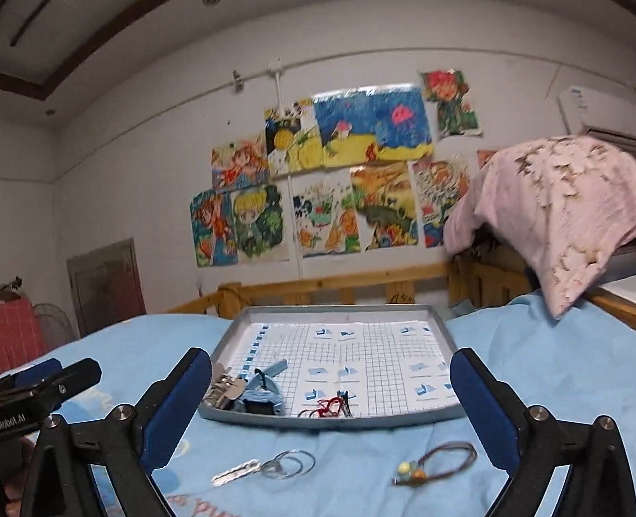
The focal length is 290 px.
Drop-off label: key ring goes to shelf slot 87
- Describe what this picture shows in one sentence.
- A gripper's two dark jaws frame a bed with a light blue cover, where a shallow tray of small items sits near some keys and a beaded band, with colourful drawings on the white wall behind.
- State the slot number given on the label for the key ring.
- Slot 87
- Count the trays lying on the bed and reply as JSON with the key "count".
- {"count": 1}
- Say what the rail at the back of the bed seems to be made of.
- It seems to be made of wood.
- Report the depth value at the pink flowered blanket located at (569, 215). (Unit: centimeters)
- 36.6 cm
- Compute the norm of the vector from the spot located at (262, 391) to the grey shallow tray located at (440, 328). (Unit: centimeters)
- 29.5 cm
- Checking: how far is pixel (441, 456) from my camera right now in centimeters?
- 20.5 cm
